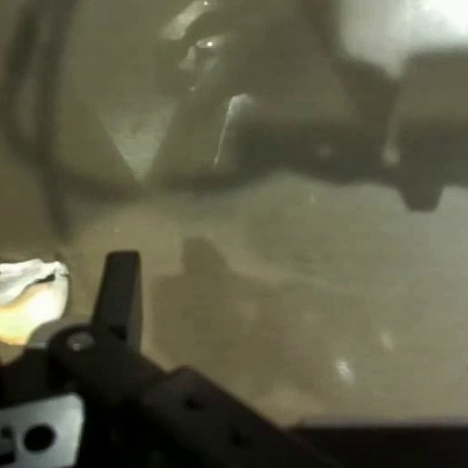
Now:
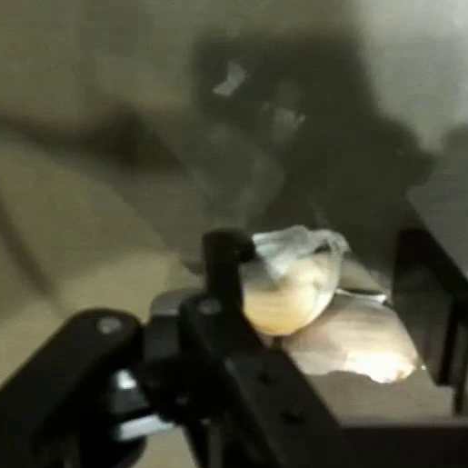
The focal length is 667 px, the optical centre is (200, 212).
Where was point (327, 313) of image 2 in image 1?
hidden
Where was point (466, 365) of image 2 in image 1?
on the gripper
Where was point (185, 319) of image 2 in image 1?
on the gripper
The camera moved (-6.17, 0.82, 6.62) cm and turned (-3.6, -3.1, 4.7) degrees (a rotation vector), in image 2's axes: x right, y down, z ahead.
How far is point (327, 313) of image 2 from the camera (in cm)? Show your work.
Match in image 1: hidden, so can't triangulate
Estimated depth ≈ 17.1 cm
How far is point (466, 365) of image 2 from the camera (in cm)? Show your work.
Match in image 1: it moves with the camera, so can't triangulate
Estimated depth ≈ 13.2 cm
